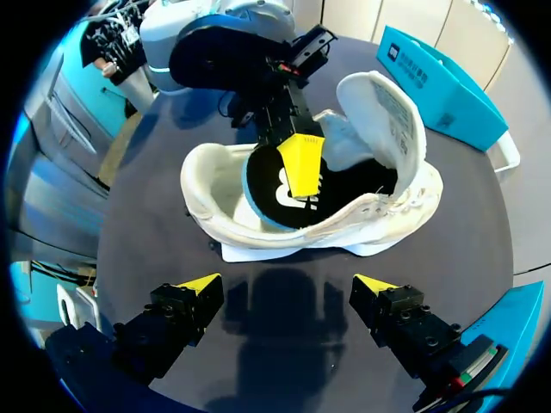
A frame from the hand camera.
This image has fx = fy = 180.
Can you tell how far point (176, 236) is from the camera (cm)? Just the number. 20.0
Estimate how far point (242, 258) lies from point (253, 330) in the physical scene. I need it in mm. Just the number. 85
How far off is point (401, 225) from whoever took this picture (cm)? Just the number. 15.3
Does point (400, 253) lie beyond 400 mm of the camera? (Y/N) N.
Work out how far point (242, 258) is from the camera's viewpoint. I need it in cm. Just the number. 18.6
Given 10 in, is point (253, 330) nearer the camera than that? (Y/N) Y.
